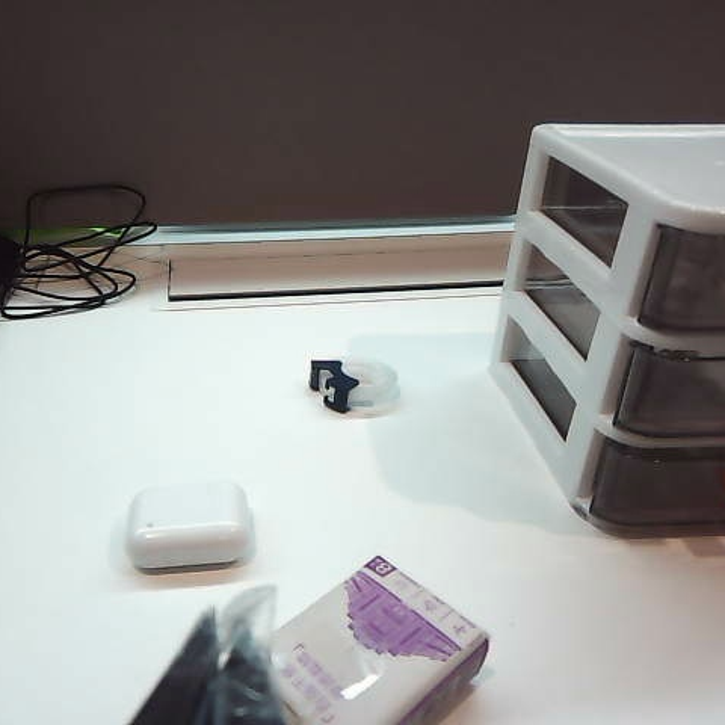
If the camera pans steadily, which direction, right or left, makes the white rounded case @ (189, 526) drop out of view soonest?
Answer:
right
Suppose a robot drags the drawer @ (642, 317) a little to the right. Relative to the image, is that away from the centre or toward the centre?
Answer:
away from the centre
